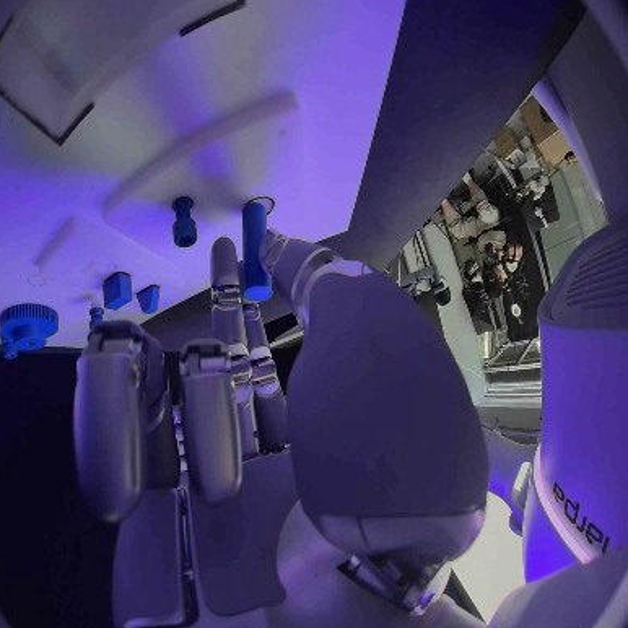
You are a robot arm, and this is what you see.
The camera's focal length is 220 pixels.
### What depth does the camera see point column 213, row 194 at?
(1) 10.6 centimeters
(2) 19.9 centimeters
1

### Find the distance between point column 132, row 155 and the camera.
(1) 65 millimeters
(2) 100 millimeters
1

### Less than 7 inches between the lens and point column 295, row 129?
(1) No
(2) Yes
2

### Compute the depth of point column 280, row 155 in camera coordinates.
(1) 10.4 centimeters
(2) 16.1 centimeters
1

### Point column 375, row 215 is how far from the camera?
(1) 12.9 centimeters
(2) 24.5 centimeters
2

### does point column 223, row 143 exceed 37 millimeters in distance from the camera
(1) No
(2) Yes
2

